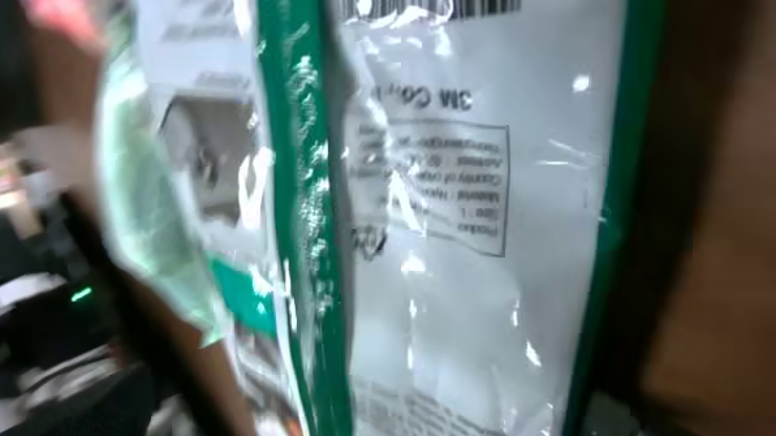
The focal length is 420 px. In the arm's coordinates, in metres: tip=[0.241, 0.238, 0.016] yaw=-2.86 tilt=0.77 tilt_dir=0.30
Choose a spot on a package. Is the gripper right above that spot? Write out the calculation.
Package: pixel (465, 234)
Spot straight below the gripper: (377, 370)
Gap right in the picture ~ 0.015 m
Gap up in the picture ~ 0.038 m
Picture right, in the arm's axes = (cos(yaw), sin(yaw)) = (cos(-2.86), sin(-2.86)) = (-0.961, -0.278)
Picture up, in the arm's axes = (-sin(yaw), cos(yaw)) = (0.278, -0.961)
Move = gap right * picture right + gap up * picture up = 0.015 * (-0.961, -0.278) + 0.038 * (0.278, -0.961) = (-0.004, -0.041) m
Target = tip + move = (0.241, 0.238) + (-0.004, -0.041) = (0.237, 0.197) m
Distance to move = sqrt((-0.004)**2 + (-0.041)**2) = 0.041 m
Lined up (within 0.02 m)? 0.041 >= 0.02, so no
